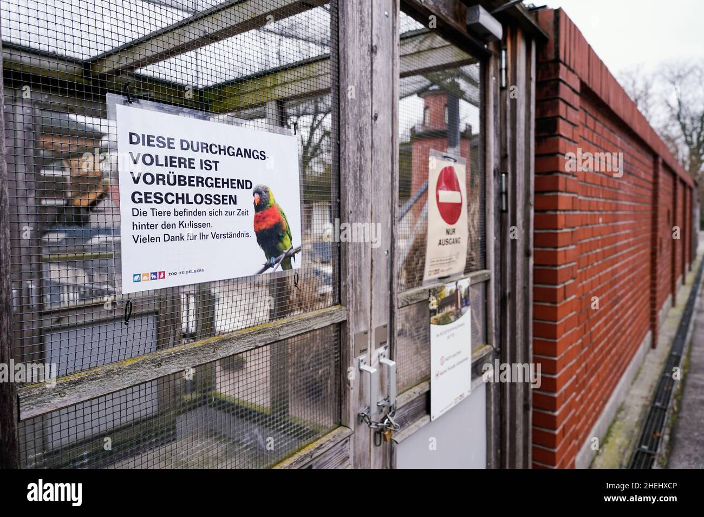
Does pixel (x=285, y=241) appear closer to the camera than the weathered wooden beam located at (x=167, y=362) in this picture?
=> no
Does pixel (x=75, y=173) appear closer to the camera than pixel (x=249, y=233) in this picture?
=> yes
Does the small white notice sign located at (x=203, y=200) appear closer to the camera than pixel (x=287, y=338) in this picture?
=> yes
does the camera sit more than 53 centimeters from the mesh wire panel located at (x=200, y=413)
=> yes
